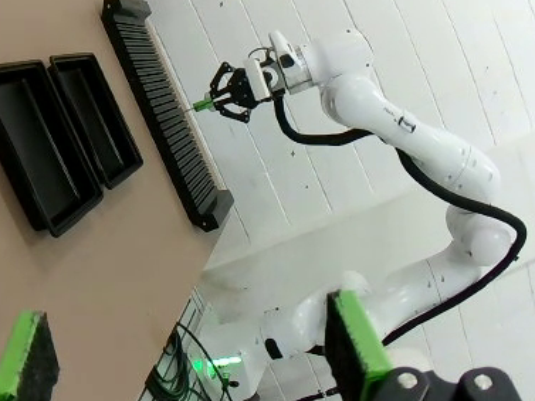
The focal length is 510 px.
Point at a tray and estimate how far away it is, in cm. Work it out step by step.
Location: (37, 145)
Endpoints: (0, 65), (73, 222)
Apparent size = √((73 - 0)² + (222 - 65)²) = 173 px
Actual size ≈ 18.8 cm
Depth = focal length · actual size / apparent size = 510 · 18.8 / 173 = 55.4 cm
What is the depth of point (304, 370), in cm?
221.3
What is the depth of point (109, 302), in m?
0.590
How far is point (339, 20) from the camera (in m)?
1.947
